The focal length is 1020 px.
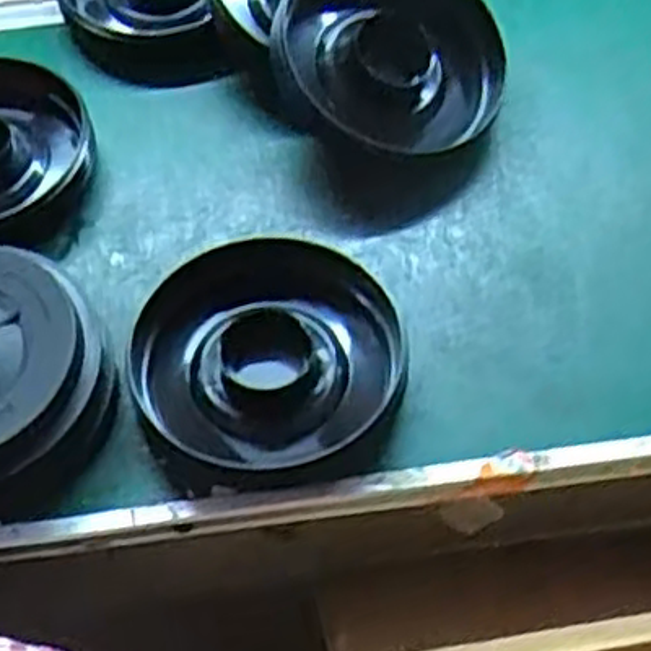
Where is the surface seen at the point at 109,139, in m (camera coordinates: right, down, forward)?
(-0.119, -0.103, 0.559)

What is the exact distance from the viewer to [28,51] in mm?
573

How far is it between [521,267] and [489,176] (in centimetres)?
6.0

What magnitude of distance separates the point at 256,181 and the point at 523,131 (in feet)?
0.480

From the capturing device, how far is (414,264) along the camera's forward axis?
50.7cm

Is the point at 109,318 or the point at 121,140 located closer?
the point at 109,318

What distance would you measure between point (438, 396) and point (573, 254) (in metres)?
0.109

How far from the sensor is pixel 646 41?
1.957 feet

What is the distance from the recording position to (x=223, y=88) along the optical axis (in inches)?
22.92

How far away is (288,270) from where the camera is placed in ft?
1.568

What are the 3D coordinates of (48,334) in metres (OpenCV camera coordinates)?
(-0.120, 0.004, 0.433)

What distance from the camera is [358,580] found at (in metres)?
0.584

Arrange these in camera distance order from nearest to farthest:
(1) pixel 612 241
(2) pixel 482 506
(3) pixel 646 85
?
(2) pixel 482 506 < (1) pixel 612 241 < (3) pixel 646 85

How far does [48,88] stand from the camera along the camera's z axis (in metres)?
0.540

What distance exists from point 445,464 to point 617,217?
0.175 meters

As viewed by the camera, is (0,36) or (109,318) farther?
(0,36)

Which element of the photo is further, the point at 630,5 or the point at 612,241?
the point at 630,5

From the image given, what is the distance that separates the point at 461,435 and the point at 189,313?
0.452 feet

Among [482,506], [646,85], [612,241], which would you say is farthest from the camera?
[646,85]

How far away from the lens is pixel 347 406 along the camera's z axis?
45.4 centimetres

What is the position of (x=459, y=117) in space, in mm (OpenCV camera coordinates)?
(71, -109, 542)

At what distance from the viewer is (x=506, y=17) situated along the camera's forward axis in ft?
2.005

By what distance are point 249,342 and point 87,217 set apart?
12.4 cm
